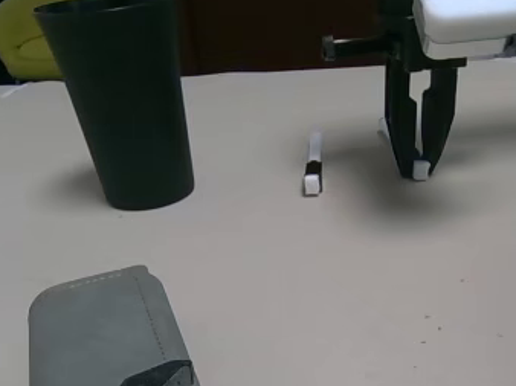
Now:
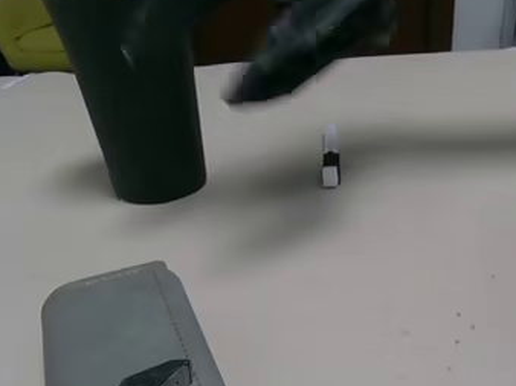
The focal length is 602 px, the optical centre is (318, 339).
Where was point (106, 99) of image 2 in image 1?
[94, 110]
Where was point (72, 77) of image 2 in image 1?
[63, 86]
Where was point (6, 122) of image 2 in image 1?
[3, 131]
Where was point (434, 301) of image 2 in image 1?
[404, 303]
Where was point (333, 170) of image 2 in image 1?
[315, 178]
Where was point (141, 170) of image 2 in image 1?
[129, 177]
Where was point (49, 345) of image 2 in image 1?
[33, 344]
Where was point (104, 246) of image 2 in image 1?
[92, 251]
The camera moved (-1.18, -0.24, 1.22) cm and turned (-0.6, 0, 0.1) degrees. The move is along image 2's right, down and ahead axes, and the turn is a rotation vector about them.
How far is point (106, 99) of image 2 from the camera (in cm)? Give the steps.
In image 1: (94, 110)
Lens distortion: small
Without the rotation = (94, 110) rotated by (0.6, 0, -0.1) degrees = (93, 103)
Parallax in x = 93 - 106 = -13 px
Pixels from centre = 93 - 318 = -225 px
Depth = (focal length * move right - pixels from centre * move ahead) / parallax = (602 * (-1.18) - (-225) * 1.22) / (-13) = (-710.36 - (-274.5)) / (-13) = -435.86 / (-13) = 33.5 cm
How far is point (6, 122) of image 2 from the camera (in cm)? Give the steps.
In image 1: (3, 131)
Lens distortion: small
Without the rotation = (3, 131) rotated by (0.6, 0, -0.1) degrees = (1, 124)
Parallax in x = 1 - 6 = -5 px, too small to triangulate
Depth ~ 55.8 cm
